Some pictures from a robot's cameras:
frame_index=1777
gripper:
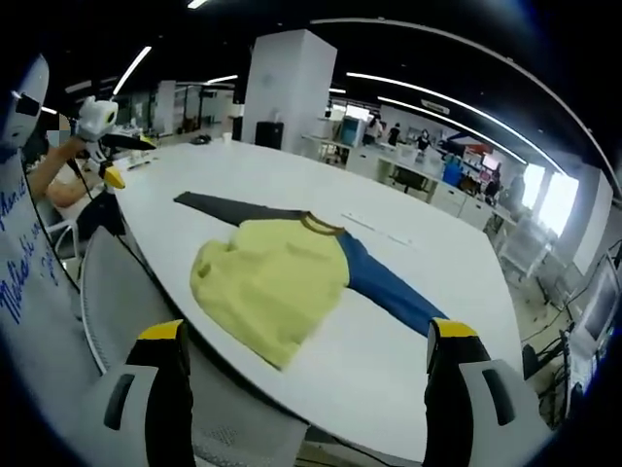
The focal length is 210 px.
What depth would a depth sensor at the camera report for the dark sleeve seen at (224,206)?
24.5 in
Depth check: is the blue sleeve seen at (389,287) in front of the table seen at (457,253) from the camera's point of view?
Yes
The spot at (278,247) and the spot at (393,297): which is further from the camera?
The spot at (278,247)
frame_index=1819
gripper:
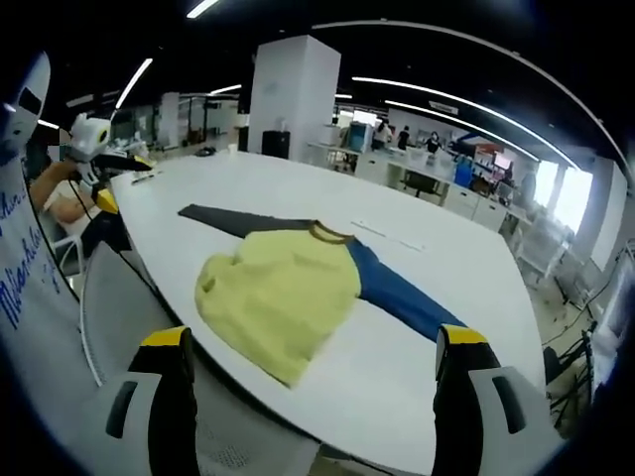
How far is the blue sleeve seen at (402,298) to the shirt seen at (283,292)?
9.9 in
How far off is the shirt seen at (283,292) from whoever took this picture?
15.5 in
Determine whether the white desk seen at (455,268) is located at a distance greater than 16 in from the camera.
Yes
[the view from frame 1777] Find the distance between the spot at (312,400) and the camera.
8.6 in
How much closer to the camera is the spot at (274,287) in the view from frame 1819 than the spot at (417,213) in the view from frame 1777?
18.6 in
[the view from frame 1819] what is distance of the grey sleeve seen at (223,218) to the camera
24.4 in
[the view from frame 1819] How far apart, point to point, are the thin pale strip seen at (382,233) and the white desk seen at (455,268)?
10.6 in
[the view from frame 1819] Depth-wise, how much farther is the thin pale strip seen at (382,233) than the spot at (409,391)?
16.8 in
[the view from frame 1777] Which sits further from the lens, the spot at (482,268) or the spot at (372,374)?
The spot at (482,268)
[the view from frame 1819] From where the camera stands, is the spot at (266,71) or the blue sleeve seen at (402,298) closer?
The blue sleeve seen at (402,298)
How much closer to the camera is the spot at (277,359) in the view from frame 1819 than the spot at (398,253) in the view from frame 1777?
11.6 in
